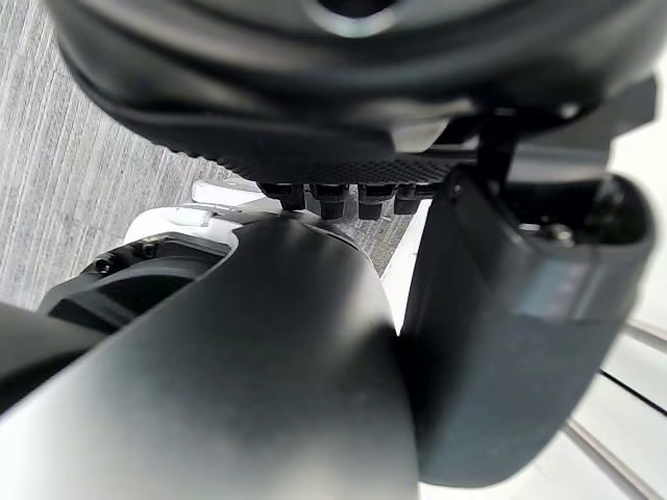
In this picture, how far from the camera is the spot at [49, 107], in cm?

55.2 cm

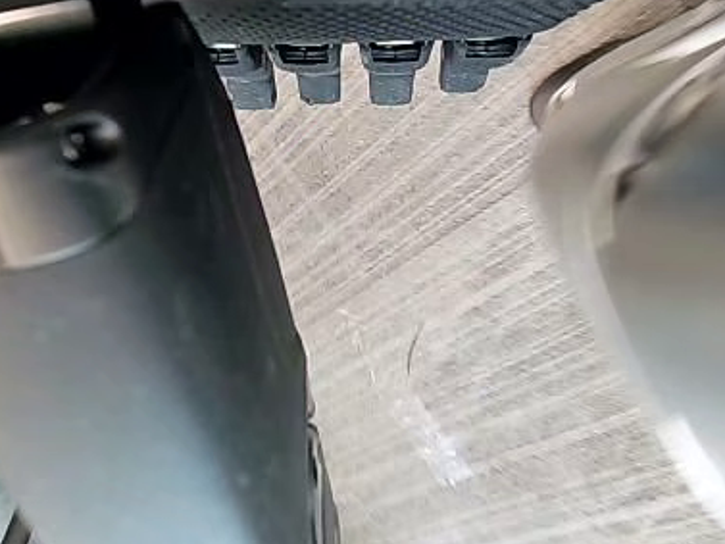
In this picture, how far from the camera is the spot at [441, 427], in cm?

82.5 cm

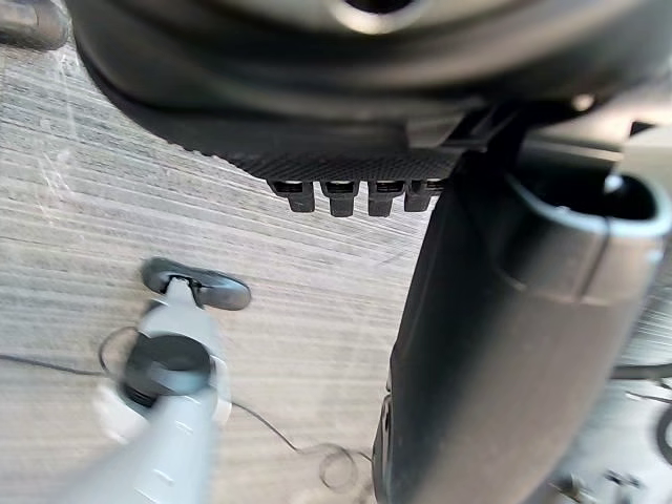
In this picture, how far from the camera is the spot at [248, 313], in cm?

68.0 cm

